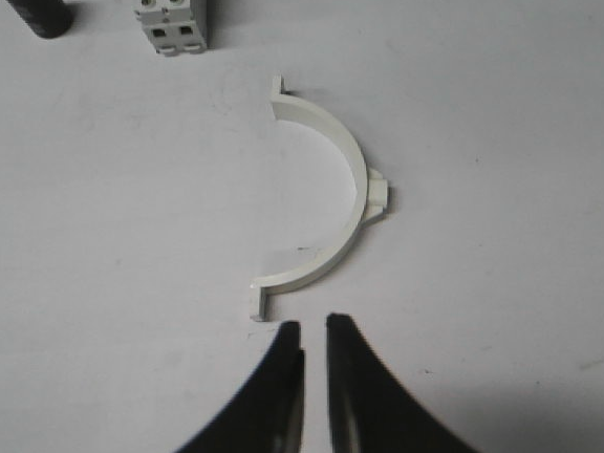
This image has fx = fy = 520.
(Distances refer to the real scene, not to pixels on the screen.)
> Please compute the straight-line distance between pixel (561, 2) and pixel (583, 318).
21.2 centimeters
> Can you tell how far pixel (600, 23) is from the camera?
33.5 centimeters
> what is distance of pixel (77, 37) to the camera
36.7 centimeters
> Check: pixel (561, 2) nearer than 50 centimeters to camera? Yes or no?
Yes
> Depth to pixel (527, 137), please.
31.2 centimeters
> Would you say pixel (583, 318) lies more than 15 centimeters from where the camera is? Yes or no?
Yes
